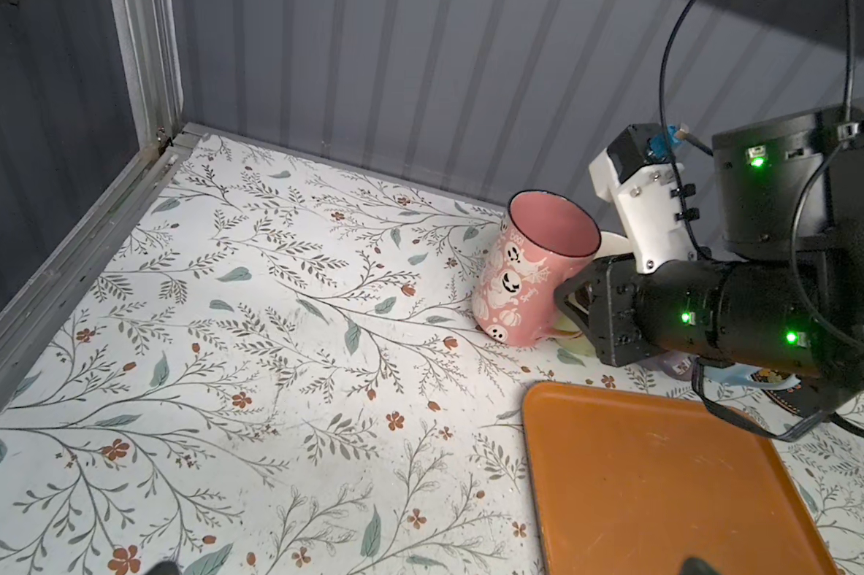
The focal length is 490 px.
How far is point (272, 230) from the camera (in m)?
0.535
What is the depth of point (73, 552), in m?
0.310
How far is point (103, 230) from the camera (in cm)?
51.4
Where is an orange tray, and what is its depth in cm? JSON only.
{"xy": [658, 487], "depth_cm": 44.1}
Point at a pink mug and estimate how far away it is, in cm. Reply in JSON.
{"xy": [517, 281], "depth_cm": 43.1}
